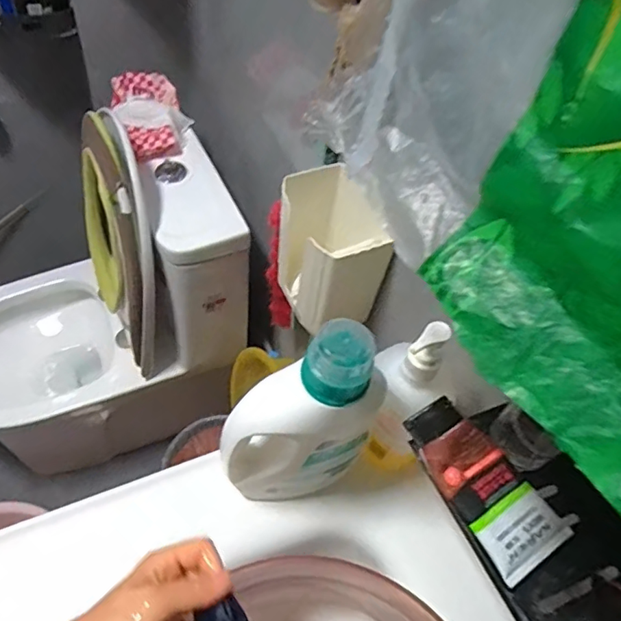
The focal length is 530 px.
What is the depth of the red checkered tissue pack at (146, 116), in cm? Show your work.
Opposite edges: (130, 71), (169, 156)
Physical size: about 17.4 cm
Apparent size = sqrt((169 - 130)^2 + (156 - 71)^2) = 94 px
Distance = focal length * physical size / apparent size = 530 * 17.4 / 94 = 98.1 cm
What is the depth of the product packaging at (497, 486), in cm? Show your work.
Opposite edges: (436, 400), (546, 560)
Physical size: about 14.8 cm
Apparent size = sqrt((546 - 436)^2 + (560 - 400)^2) = 194 px
Distance = focal length * physical size / apparent size = 530 * 14.8 / 194 = 40.4 cm
